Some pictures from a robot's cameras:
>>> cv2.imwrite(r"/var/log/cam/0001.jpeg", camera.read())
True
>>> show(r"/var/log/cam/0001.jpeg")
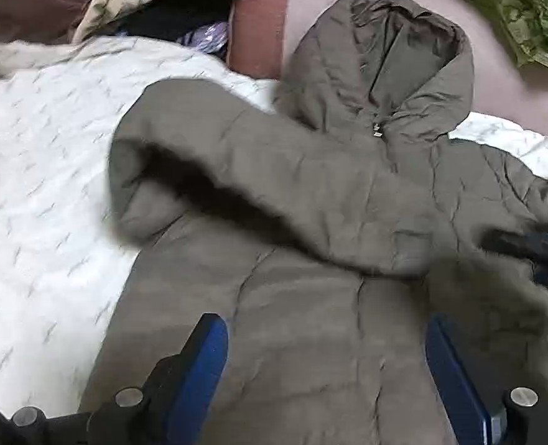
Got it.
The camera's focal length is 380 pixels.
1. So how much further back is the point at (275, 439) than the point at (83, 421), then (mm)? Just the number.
140
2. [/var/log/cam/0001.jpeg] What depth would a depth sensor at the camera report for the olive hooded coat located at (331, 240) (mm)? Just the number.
321
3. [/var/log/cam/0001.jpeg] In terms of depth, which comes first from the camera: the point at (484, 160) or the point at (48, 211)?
point at (48, 211)
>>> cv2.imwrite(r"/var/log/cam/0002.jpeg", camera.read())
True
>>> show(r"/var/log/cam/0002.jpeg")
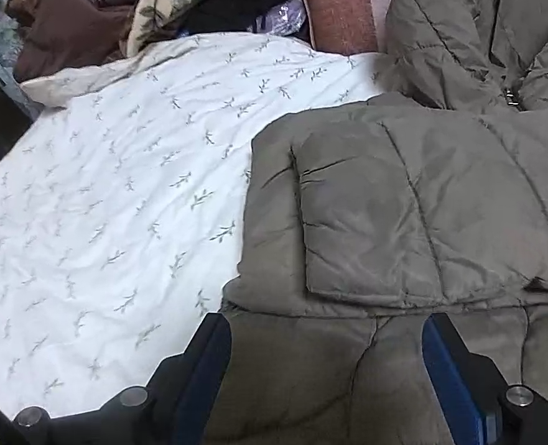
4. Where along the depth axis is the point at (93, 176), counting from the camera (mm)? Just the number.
447
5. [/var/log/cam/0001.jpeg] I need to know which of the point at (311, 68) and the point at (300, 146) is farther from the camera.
point at (311, 68)
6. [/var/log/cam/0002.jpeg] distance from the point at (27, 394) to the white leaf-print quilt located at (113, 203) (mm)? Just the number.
221
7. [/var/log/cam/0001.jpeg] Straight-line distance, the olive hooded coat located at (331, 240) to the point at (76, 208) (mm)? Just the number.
275
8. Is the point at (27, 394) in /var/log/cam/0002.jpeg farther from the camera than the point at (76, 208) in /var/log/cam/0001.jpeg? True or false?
False
